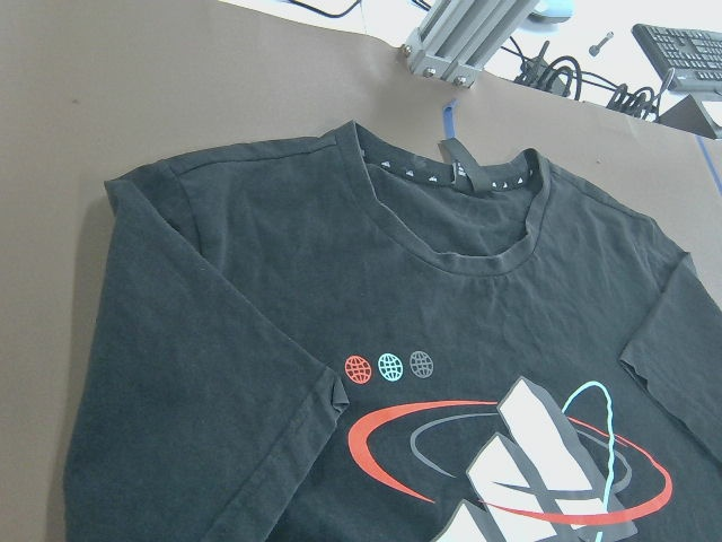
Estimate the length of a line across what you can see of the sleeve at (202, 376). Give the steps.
True size ≈ 13.4 cm
Edges: (91, 359), (345, 398)
Size in the image = √((345 − 91)² + (398 − 359)²) = 257 px
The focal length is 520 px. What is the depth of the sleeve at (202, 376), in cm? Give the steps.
Distance = focal length × true size / size in the image = 520 × 13.4 / 257 = 27.1 cm
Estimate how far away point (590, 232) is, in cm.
47.1
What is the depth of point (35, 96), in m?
0.301
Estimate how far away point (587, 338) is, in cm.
41.6
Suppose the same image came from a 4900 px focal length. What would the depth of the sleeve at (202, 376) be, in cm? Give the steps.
Distance = focal length × true size / size in the image = 4900 × 13.4 / 257 = 255.5 cm
